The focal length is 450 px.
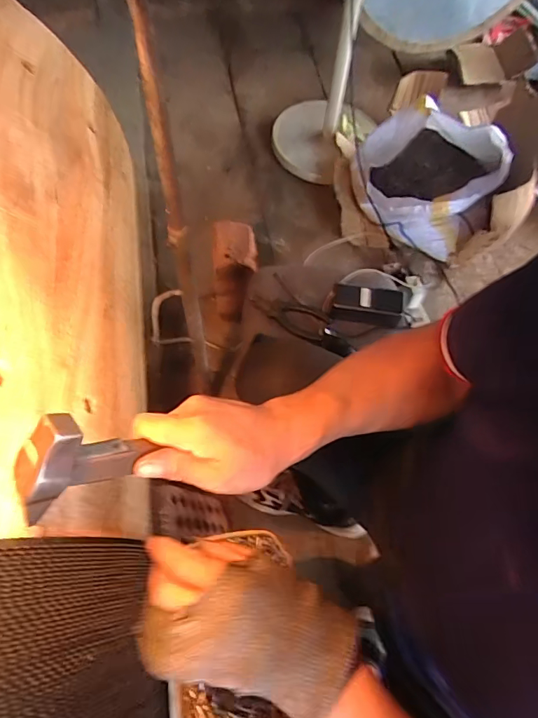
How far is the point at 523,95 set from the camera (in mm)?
1307

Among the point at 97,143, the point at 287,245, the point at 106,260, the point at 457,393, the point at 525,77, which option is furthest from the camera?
the point at 525,77

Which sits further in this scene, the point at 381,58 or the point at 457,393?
the point at 381,58

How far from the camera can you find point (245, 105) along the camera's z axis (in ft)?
4.44

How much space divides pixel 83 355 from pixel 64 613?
0.708 ft

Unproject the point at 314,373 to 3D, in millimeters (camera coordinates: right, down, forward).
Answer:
(61, 19, 602)

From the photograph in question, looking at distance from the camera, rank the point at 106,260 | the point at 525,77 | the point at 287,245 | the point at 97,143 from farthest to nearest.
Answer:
the point at 525,77 → the point at 287,245 → the point at 97,143 → the point at 106,260

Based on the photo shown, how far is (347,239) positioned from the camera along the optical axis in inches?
46.55

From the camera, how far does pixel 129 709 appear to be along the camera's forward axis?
0.34 m

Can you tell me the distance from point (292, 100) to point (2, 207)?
1.21m

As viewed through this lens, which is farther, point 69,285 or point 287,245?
point 287,245

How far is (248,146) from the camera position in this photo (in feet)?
4.64

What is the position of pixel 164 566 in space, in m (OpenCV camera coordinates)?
(-0.076, 0.151, 0.328)

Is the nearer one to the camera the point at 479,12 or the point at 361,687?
the point at 361,687

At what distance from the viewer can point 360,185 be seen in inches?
47.78

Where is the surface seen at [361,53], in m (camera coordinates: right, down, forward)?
(0.271, -0.898, 1.331)

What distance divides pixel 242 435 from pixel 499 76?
74.36 inches

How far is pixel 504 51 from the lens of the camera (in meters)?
1.52

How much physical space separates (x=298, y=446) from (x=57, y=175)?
38.8cm

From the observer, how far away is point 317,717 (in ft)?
1.00

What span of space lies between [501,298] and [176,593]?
0.35m

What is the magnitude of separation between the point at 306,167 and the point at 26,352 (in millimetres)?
1091

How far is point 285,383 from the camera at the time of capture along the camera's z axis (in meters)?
0.61
